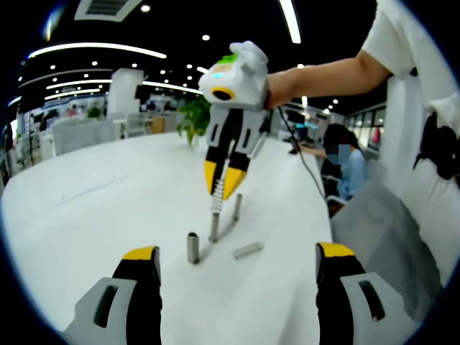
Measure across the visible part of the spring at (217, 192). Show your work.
True size ≈ 5.2 cm
Edges: (216, 214), (218, 180)
Apparent size = √((218 - 216)² + (214 - 180)²) = 34 px
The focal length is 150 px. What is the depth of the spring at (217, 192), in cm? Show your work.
Distance = focal length · true size / apparent size = 150 · 5.2 / 34 = 22.9 cm
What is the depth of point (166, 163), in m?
0.540
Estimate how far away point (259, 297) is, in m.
0.153
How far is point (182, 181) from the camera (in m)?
0.428
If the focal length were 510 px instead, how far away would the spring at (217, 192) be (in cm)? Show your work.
Distance = focal length · true size / apparent size = 510 · 5.2 / 34 = 78.0 cm
